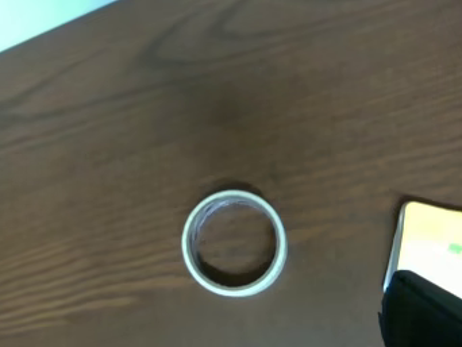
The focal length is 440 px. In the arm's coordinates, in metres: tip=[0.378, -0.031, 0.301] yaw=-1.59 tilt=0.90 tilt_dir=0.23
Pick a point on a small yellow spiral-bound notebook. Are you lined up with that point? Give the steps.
Small yellow spiral-bound notebook: at (453, 247)
Spot straight below the gripper: (279, 318)
Offset right in the image ≈ 0.136 m
Offset up in the image ≈ 0.050 m
Image right, in the arm's axes = (cos(yaw), sin(yaw)) = (cos(-1.59), sin(-1.59)) = (-0.019, -1.000)
Image up, in the arm's axes = (-sin(yaw), cos(yaw)) = (1.000, -0.019)
Move = offset right * image right + offset up * image up = 0.136 * (-0.019, -1.000) + 0.050 * (1.000, -0.019) = (0.047, -0.137) m
Goal = tip + move = (0.378, -0.031) + (0.047, -0.137) = (0.425, -0.168) m
Length of the move = sqrt(0.047^2 + (-0.137)^2) = 0.145 m
Lined up (within 0.02 m)? 0.145 >= 0.02, so no
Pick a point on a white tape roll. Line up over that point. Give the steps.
White tape roll: at (231, 197)
Spot straight below the gripper: (279, 318)
Offset right in the image ≈ -0.034 m
Offset up in the image ≈ 0.100 m
Image right, in the arm's axes = (cos(yaw), sin(yaw)) = (cos(-1.59), sin(-1.59)) = (-0.019, -1.000)
Image up, in the arm's axes = (-sin(yaw), cos(yaw)) = (1.000, -0.019)
Move = offset right * image right + offset up * image up = -0.034 * (-0.019, -1.000) + 0.100 * (1.000, -0.019) = (0.101, 0.032) m
Goal = tip + move = (0.378, -0.031) + (0.101, 0.032) = (0.479, 0.001) m
Length of the move = sqrt(0.101^2 + 0.032^2) = 0.106 m
Lined up already (within 0.02 m)? 0.106 >= 0.02, so no
